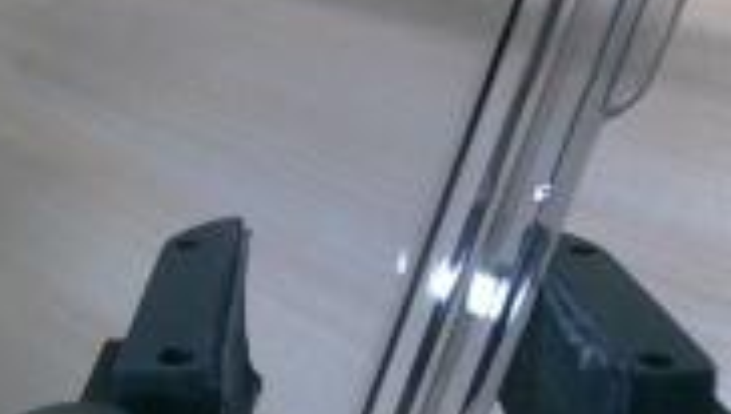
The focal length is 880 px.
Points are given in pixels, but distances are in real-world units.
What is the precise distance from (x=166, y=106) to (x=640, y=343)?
0.463 ft

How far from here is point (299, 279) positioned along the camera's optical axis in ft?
0.54

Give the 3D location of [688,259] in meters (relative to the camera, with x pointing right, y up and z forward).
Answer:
(0.049, -0.008, 0.138)

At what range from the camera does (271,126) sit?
0.18m

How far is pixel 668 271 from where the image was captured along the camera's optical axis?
0.14 meters

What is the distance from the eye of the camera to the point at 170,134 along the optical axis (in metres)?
0.19

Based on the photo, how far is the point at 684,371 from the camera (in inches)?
2.87

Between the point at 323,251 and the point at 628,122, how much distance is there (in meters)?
0.06

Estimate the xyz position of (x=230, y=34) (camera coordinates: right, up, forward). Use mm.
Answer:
(-31, 39, 199)

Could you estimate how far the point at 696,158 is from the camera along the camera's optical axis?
5.75 inches

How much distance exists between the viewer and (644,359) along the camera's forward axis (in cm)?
7.6

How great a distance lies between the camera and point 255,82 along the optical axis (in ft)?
0.62

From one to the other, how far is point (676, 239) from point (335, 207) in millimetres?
62

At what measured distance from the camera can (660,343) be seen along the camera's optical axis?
78 mm

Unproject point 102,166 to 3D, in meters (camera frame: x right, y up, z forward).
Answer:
(-0.060, 0.009, 0.196)
